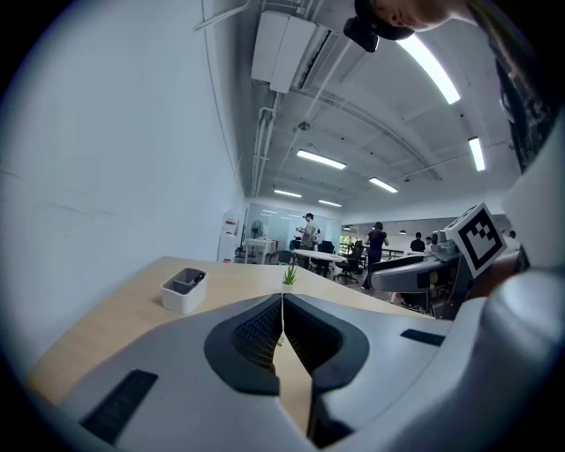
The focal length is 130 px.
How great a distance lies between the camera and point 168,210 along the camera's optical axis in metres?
0.736

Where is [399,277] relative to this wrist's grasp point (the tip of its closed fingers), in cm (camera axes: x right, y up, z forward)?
(13.9, -0.8, 1.8)

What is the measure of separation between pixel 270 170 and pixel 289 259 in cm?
383.5

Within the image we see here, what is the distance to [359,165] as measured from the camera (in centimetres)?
377.4

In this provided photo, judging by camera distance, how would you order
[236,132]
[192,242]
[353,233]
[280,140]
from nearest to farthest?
[192,242]
[236,132]
[280,140]
[353,233]

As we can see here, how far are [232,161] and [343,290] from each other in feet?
8.972

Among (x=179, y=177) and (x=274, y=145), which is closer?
(x=179, y=177)

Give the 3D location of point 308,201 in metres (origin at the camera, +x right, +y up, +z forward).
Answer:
(1.094, 1.075, 5.184)

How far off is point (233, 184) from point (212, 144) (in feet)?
5.738

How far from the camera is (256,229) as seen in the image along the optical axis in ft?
15.999

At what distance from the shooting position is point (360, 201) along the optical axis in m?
4.955

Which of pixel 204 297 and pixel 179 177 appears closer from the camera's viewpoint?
pixel 204 297

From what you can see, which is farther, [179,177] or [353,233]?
[353,233]

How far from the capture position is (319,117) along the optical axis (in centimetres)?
240.2

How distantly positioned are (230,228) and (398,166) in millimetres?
5057

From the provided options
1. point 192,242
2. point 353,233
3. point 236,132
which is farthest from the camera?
point 353,233

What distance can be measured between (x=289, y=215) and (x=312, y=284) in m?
4.484

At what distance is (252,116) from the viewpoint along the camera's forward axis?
2.486 metres

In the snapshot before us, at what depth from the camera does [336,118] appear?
7.549 ft

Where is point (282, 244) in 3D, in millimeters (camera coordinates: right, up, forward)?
(38, -606, 4910)

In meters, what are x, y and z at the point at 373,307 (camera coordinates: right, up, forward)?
(0.383, -0.326, 0.437)

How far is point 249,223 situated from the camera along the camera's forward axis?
4899mm

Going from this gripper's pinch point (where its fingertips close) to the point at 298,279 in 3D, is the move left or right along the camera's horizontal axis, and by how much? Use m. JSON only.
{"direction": "right", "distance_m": 0.097}

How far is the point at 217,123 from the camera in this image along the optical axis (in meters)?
1.182

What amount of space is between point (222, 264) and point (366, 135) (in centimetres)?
386.2

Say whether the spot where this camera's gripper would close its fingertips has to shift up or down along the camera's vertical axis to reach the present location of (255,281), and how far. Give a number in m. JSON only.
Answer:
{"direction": "down", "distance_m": 0.206}

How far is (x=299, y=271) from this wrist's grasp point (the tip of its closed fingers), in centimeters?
89.6
